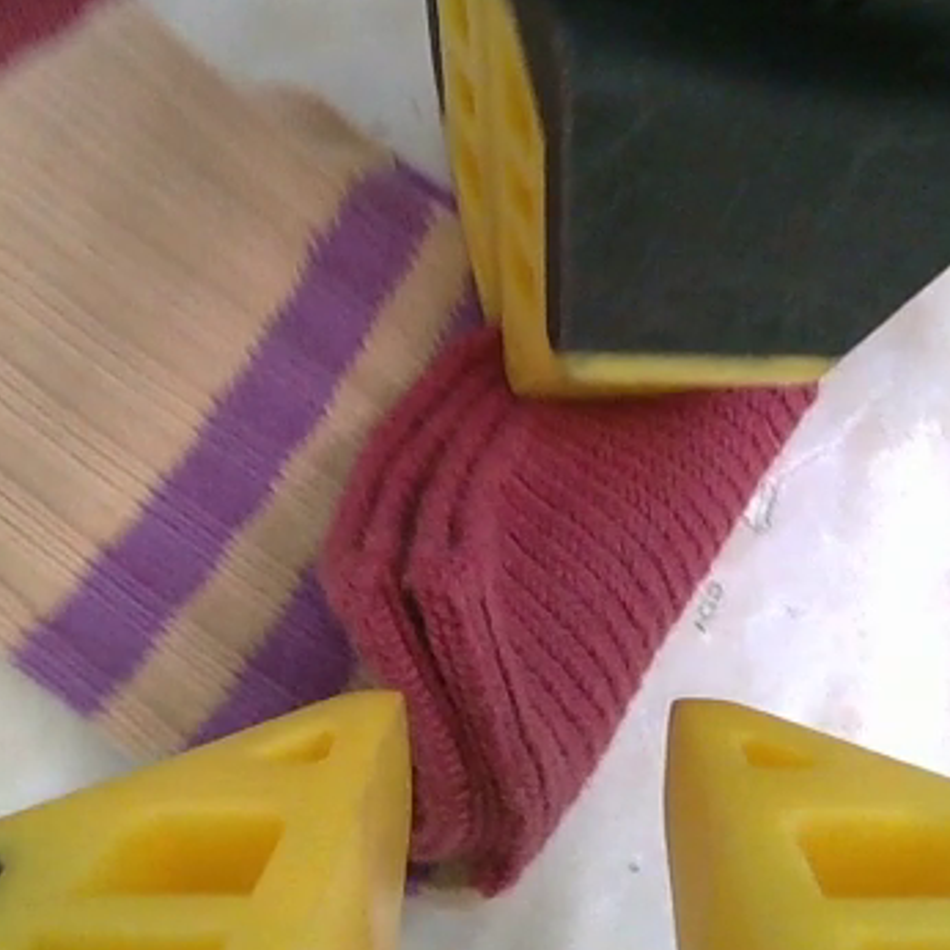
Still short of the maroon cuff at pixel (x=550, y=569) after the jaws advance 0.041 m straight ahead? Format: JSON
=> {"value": false}
